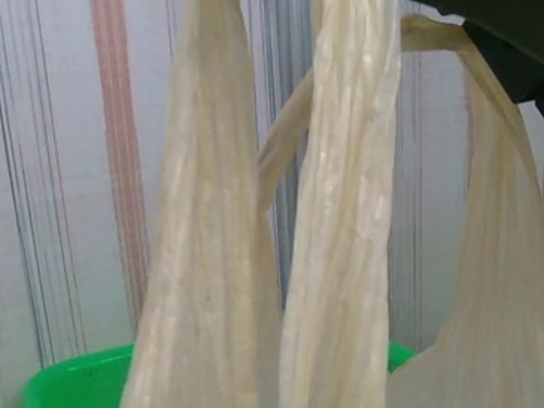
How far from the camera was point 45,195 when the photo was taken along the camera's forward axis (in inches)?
23.39

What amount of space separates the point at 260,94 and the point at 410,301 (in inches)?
13.95

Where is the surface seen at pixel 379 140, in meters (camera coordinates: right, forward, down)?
(0.014, 0.082, -0.008)

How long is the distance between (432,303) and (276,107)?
1.144ft

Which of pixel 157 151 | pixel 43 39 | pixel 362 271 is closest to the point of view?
pixel 362 271

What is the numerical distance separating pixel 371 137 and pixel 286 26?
818 mm

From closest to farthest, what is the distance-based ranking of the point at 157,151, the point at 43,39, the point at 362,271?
the point at 362,271 → the point at 43,39 → the point at 157,151

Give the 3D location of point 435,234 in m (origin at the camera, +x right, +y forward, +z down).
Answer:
(0.210, 0.781, 0.041)

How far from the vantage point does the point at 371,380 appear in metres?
0.076

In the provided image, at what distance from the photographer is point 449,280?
779 millimetres

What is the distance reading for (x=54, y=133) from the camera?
1.971 ft

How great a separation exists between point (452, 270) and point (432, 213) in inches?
3.02

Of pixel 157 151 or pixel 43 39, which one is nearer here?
pixel 43 39

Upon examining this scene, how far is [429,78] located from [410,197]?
15.2cm

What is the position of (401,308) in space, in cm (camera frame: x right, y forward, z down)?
(17.9, 82.8, 14.8)

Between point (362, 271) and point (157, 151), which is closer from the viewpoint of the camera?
point (362, 271)

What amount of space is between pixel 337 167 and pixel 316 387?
29 mm

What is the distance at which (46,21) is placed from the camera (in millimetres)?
592

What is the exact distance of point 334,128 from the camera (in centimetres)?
8.1

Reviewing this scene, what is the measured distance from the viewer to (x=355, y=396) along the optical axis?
7.6 centimetres

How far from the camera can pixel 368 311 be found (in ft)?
0.256

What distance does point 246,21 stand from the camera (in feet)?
2.640
